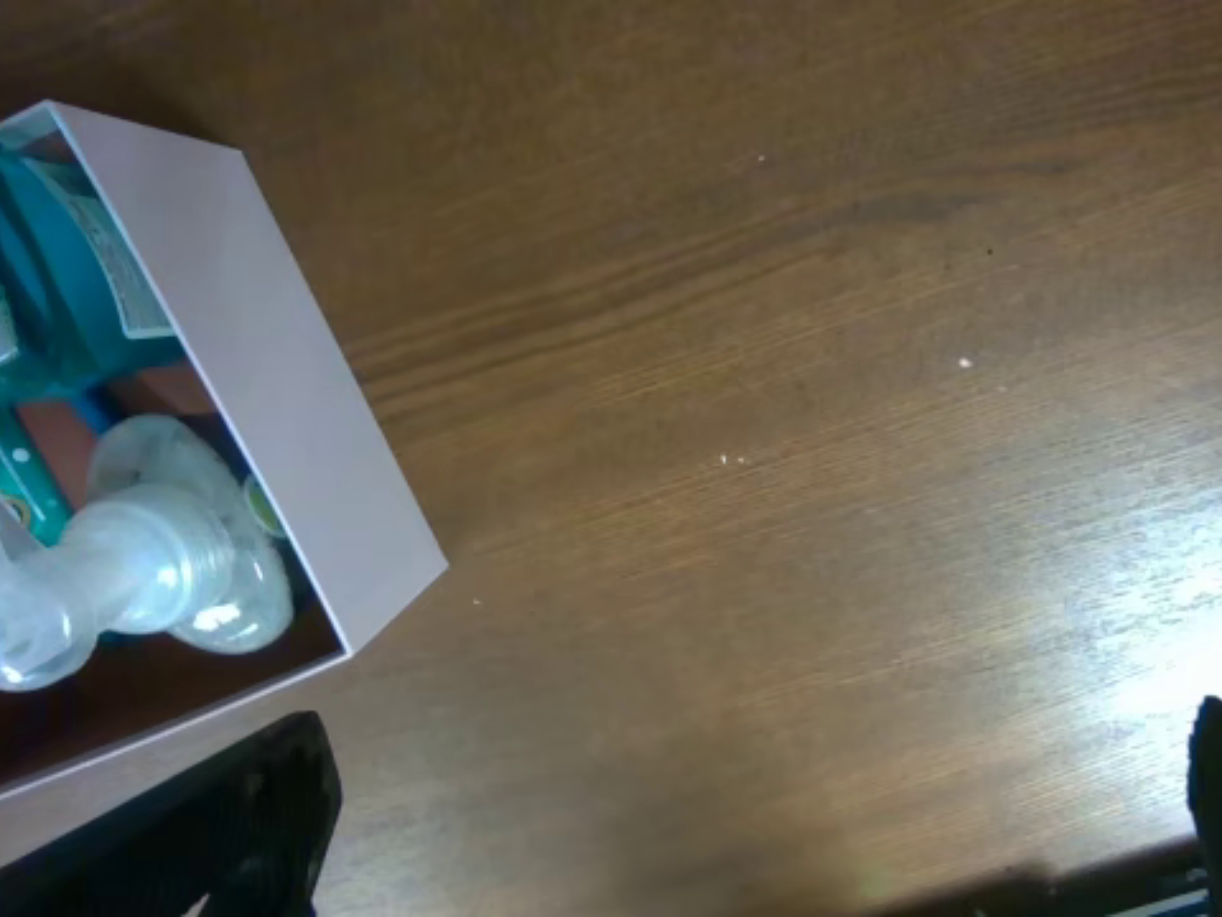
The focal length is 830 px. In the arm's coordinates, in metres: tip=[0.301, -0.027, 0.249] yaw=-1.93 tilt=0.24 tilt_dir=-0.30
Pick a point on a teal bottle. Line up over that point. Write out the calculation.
Teal bottle: pixel (44, 322)
Where the gripper would land: (743, 422)
Error right in the image ≈ -0.194 m
Error up in the image ≈ 0.045 m
Image right, in the arm's axes = (cos(yaw), sin(yaw)) = (cos(-1.93), sin(-1.93)) = (-0.352, -0.936)
Image up, in the arm's axes = (-sin(yaw), cos(yaw)) = (0.936, -0.352)
Move = error right × image right + error up × image up = -0.194 × (-0.352, -0.936) + 0.045 × (0.936, -0.352) = (0.110, 0.166) m
Target = tip + move = (0.301, -0.027) + (0.110, 0.166) = (0.411, 0.139) m
Distance to move = √(0.110² + 0.166²) = 0.199 m
Lined up already (within 0.02 m)? 0.199 ≥ 0.02, so no
